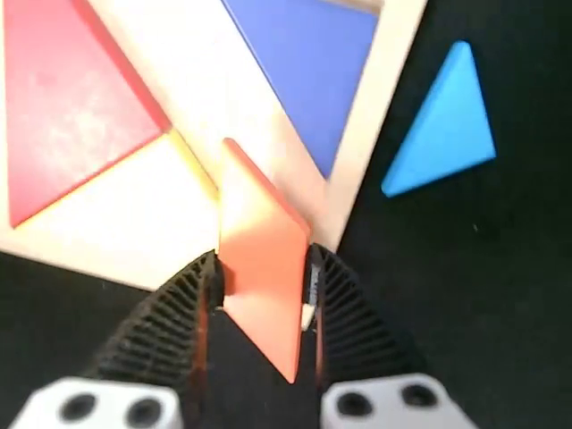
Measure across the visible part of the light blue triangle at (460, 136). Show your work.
Physical size ≈ 2.6 cm
Opposite edges: (416, 114), (495, 154)
Size in pixels = sqrt((495 - 416)^2 + (154 - 114)^2) = 89 px
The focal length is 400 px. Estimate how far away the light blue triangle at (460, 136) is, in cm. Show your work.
Distance from the camera = focal length * physical size / size in pixels = 400 * 2.6 / 89 = 11.7 cm
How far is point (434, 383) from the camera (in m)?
0.078
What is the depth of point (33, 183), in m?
0.140
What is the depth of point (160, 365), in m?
0.085
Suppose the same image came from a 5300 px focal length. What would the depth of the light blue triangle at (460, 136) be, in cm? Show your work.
Distance from the camera = focal length * physical size / size in pixels = 5300 * 2.6 / 89 = 154.8 cm
